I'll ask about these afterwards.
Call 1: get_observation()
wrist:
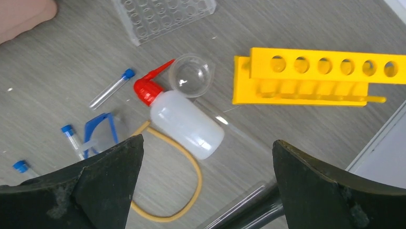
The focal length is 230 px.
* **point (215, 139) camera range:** 33.2 cm
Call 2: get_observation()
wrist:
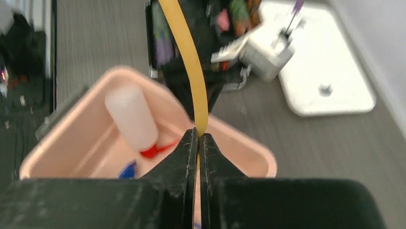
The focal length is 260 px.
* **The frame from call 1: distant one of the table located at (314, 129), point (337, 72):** the table located at (314, 129)
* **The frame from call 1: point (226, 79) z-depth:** 37.5 cm
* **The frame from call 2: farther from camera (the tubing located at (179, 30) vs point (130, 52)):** point (130, 52)
